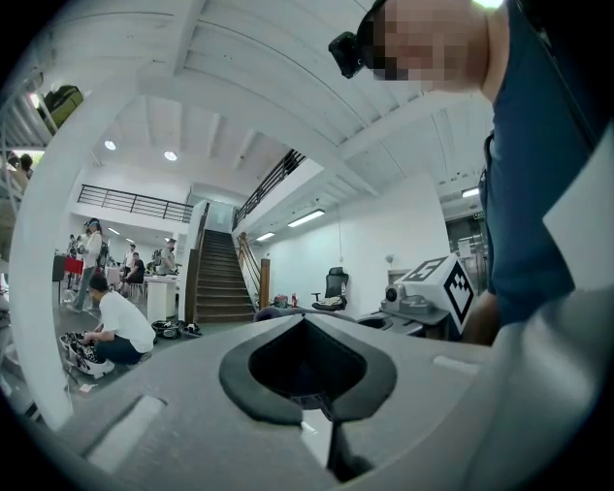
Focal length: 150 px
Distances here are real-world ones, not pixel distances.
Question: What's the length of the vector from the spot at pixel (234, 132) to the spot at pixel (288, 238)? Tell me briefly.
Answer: That's roughly 4.66 m.

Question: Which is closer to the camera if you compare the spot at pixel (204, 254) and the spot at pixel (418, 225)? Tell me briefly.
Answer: The closer one is the spot at pixel (418, 225).

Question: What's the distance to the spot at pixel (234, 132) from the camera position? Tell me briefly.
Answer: Approximately 4.44 m.

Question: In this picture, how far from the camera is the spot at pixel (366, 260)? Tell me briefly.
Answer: Close to 2.59 m.

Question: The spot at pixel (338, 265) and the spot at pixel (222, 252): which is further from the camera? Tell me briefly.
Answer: It would be the spot at pixel (222, 252).

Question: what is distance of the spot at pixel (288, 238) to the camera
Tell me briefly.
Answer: 4.75 m.

